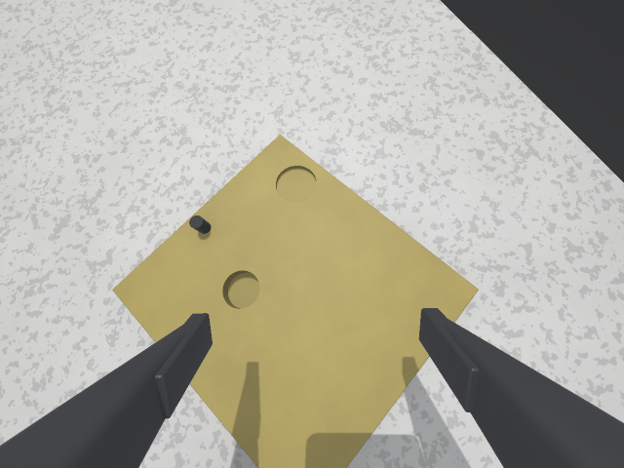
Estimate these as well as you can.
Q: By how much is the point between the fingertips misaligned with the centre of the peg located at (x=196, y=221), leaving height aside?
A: 4 inches
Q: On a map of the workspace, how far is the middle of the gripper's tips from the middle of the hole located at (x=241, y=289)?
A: 2 inches
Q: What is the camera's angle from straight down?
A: 17°
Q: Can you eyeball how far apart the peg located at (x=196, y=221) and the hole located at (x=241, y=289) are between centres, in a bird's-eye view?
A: 2 inches
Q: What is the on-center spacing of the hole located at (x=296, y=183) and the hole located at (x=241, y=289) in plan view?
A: 4 inches
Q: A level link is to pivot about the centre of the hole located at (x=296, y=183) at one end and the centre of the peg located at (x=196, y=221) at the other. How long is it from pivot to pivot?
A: 3 inches
